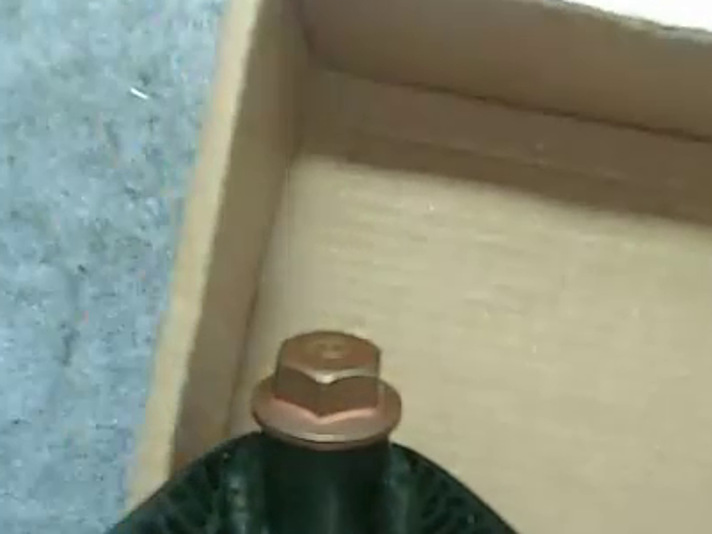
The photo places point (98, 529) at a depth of 6.2 inches.
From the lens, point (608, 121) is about 6.3 inches away.
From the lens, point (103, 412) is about 6.3 inches away.
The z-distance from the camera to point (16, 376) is 6.3 inches.
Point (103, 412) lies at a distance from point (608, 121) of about 4.6 inches.
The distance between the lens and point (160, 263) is 6.3 inches.
